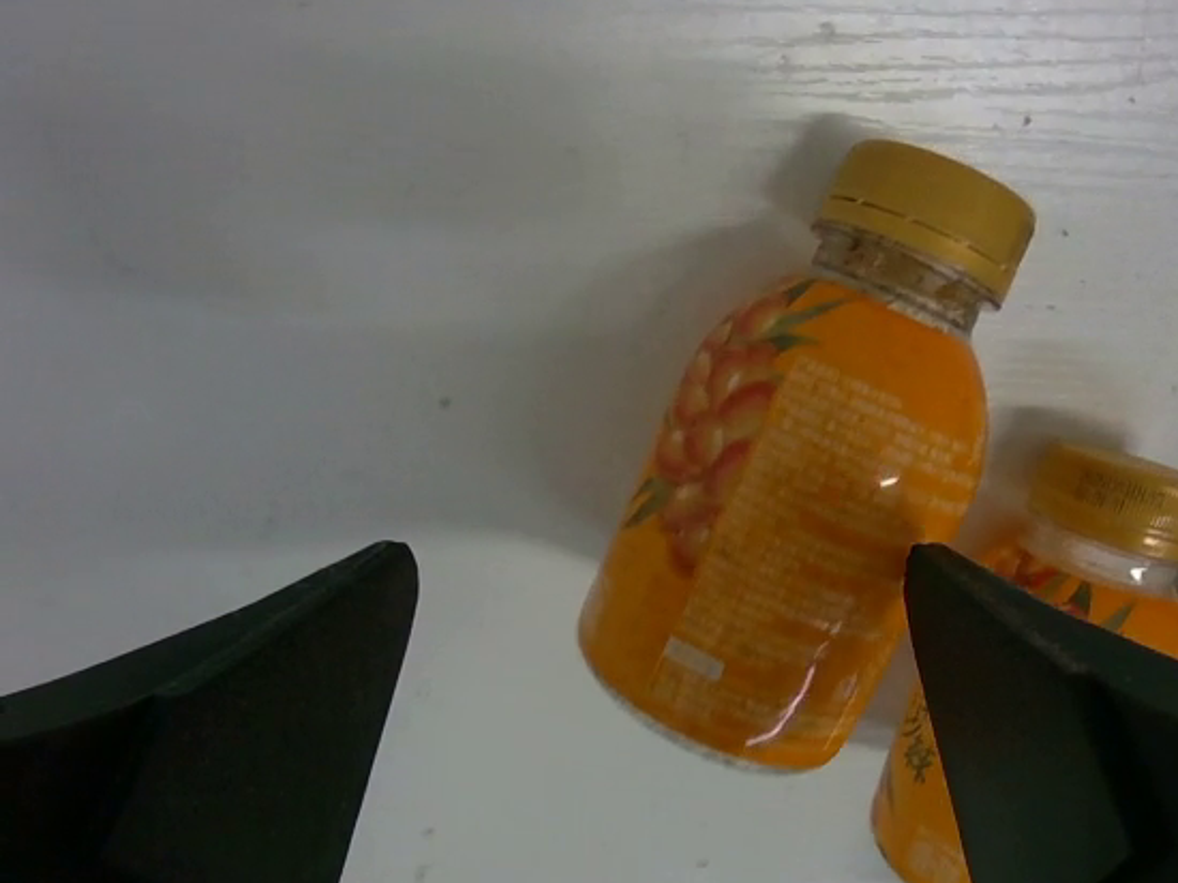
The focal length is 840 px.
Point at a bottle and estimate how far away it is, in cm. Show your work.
Pixel: (821, 440)
Endpoints: (686, 739), (955, 162)
Size in pixels = √((955 − 686)² + (739 − 162)²) = 637 px
True size ≈ 11.3 cm
Depth = focal length × true size / size in pixels = 840 × 11.3 / 637 = 14.9 cm
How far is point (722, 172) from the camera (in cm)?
17.1
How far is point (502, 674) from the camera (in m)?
0.234
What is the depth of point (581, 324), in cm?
18.5
